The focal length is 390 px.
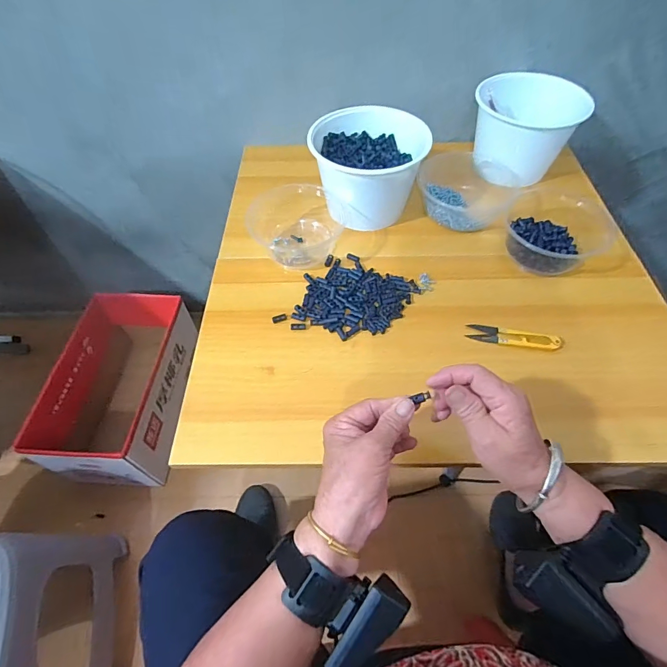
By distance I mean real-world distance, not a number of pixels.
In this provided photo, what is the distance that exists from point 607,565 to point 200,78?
821mm

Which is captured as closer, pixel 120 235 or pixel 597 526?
pixel 597 526

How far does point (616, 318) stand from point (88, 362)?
3.174 feet

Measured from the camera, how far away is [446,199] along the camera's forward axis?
592 millimetres

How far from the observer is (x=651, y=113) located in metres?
0.64

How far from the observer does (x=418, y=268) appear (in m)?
0.54

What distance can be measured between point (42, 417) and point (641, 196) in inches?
48.78

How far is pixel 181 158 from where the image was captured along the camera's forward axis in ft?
2.48

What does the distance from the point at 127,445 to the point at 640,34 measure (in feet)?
3.38

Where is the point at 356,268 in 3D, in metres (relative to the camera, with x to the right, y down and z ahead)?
(0.031, -0.088, 0.535)

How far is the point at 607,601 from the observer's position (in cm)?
28.6

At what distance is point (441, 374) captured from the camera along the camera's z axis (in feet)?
1.05

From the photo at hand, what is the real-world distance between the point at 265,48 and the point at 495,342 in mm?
567

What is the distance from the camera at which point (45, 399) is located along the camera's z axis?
2.484 ft

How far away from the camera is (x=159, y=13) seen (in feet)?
1.98

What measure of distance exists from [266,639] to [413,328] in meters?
0.34

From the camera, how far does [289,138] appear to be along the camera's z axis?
69.9 cm

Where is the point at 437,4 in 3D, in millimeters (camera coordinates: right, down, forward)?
(143, -451, 539)

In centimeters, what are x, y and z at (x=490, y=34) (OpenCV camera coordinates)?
(22.4, -42.7, 56.2)

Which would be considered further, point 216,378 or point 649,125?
point 649,125

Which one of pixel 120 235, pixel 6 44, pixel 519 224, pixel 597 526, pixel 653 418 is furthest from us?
pixel 120 235

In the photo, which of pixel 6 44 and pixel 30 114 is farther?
pixel 30 114

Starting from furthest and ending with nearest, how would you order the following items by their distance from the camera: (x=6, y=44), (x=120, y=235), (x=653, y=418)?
(x=120, y=235) > (x=6, y=44) > (x=653, y=418)
